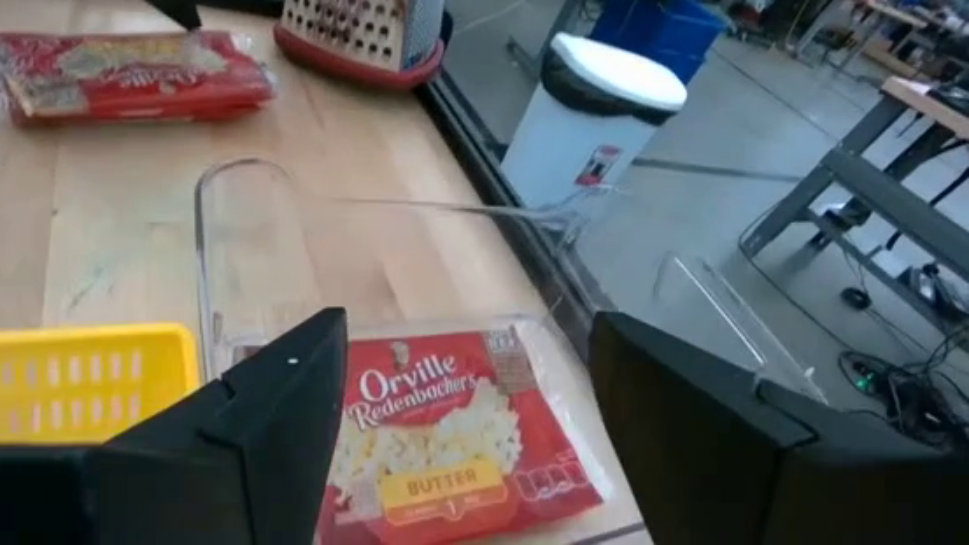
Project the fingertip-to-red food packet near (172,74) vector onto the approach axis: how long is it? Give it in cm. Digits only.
31.0
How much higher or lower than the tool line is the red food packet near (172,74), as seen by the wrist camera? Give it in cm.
2.2 up
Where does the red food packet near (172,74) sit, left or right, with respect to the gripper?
left
